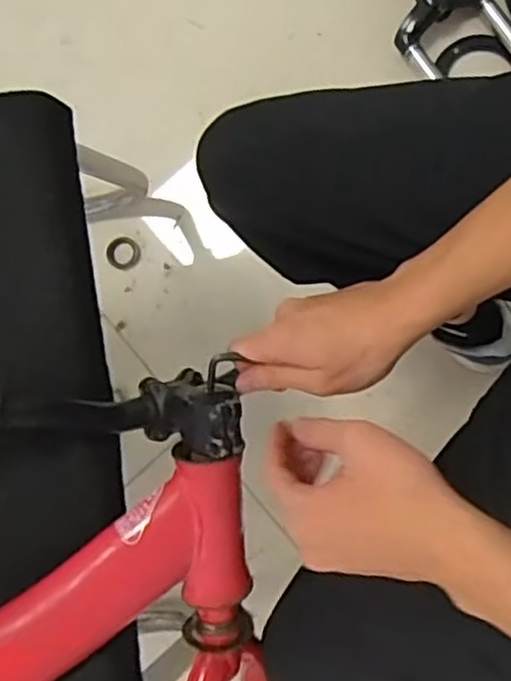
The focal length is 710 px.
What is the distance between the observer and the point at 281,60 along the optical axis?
990mm

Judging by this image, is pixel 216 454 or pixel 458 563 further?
pixel 216 454

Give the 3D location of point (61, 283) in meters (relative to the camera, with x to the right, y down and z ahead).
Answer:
(-0.144, -0.045, 0.554)

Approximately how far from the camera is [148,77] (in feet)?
3.274

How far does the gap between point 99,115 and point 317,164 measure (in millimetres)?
615

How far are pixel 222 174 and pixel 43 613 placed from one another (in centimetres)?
30.6

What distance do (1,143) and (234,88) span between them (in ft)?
1.772

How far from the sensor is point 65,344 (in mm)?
553

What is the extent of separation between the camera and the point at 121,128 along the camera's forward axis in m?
1.001

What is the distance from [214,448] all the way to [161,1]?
75.5 cm

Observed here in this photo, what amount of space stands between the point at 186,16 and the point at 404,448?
31.99 inches

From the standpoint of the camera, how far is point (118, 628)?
51.2 centimetres

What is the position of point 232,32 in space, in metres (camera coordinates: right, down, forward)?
(-0.035, -0.448, 0.993)

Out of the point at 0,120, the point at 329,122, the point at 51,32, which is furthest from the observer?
the point at 51,32

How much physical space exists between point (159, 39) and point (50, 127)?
0.523 metres

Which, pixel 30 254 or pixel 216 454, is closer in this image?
pixel 216 454

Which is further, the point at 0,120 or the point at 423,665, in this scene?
the point at 0,120

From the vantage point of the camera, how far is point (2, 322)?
1.827 feet

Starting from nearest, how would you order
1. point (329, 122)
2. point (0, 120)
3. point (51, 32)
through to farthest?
point (329, 122)
point (0, 120)
point (51, 32)

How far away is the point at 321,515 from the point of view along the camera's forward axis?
39.5 centimetres

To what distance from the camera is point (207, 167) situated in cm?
51.8

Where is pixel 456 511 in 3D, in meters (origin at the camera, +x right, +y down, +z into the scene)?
(0.104, 0.087, 0.374)

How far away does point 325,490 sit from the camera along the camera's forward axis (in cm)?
39.8
